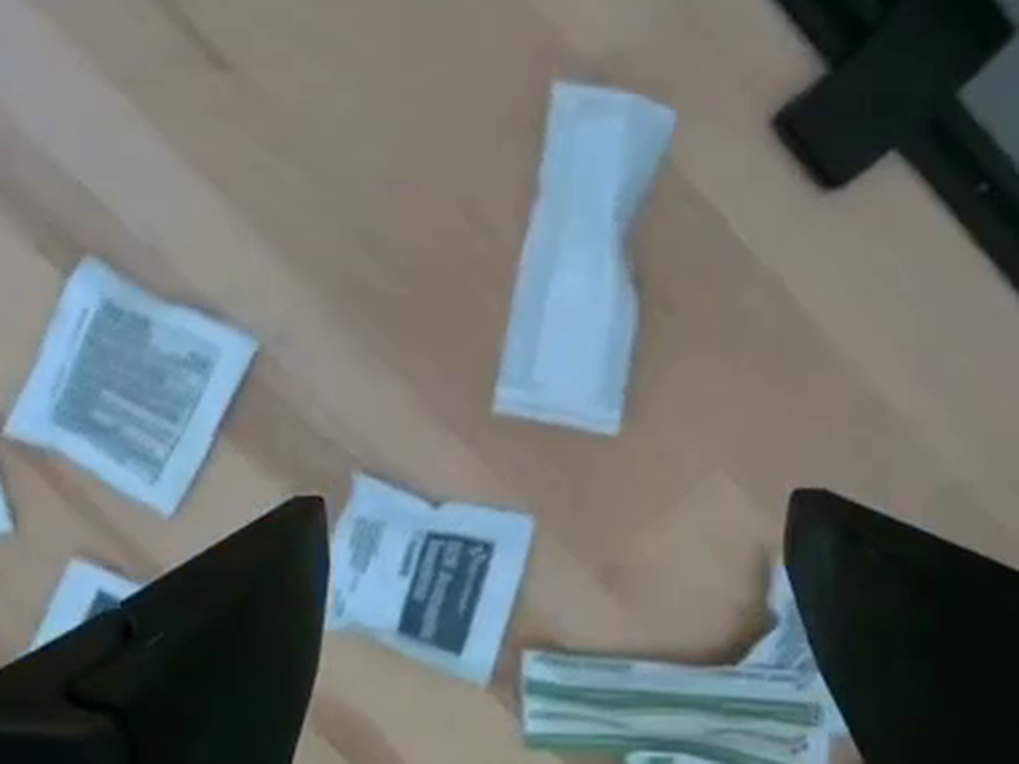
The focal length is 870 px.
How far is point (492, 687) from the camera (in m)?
0.253
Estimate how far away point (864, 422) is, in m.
0.236
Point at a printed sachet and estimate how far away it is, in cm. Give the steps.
Location: (435, 580)
Opposite edges: (405, 652), (443, 501)
Size in pixels = sqrt((443 - 405)^2 + (652 - 501)^2) = 156 px
Physical size: about 4.6 cm
Depth = focal length * physical size / size in pixels = 870 * 4.6 / 156 = 25.7 cm
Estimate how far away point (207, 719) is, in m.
0.071
